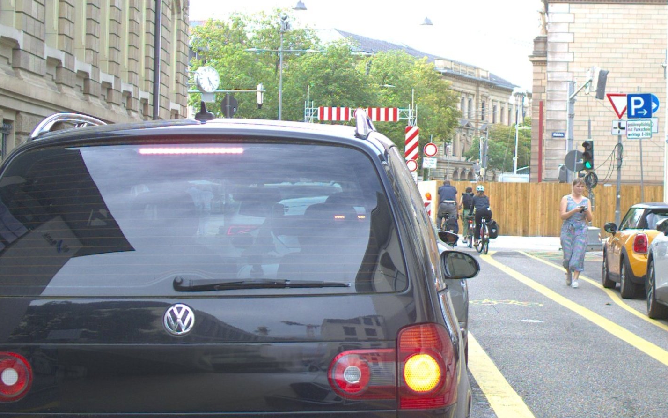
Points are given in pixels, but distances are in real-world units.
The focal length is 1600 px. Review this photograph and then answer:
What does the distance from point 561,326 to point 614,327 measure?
0.66m

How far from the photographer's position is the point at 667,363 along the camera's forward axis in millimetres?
14561

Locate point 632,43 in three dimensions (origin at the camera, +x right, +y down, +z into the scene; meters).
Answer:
(11.91, -6.55, 63.83)

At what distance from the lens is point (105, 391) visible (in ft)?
15.5

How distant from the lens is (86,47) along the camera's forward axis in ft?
112

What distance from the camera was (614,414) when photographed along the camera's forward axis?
11.1 metres

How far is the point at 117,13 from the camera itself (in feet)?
130

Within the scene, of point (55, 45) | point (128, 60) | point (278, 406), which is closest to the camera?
point (278, 406)

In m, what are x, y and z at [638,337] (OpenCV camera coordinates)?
(3.27, 1.36, 17.12)

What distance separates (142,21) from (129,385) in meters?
39.0

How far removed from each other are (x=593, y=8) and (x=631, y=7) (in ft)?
4.87

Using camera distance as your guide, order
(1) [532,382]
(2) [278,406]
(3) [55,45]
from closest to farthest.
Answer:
(2) [278,406] → (1) [532,382] → (3) [55,45]

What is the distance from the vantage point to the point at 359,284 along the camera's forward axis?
4763 mm

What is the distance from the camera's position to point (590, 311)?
20535mm

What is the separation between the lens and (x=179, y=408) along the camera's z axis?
471cm

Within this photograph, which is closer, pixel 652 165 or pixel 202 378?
pixel 202 378

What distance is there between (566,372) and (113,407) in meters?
9.29

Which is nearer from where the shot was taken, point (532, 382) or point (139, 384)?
point (139, 384)

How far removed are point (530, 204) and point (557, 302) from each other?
37.5 metres

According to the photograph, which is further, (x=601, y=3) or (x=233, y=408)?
(x=601, y=3)

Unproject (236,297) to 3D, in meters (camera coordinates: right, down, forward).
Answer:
(-0.43, 0.39, 7.11)

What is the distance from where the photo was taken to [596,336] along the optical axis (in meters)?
17.0

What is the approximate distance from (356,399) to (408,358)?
20cm
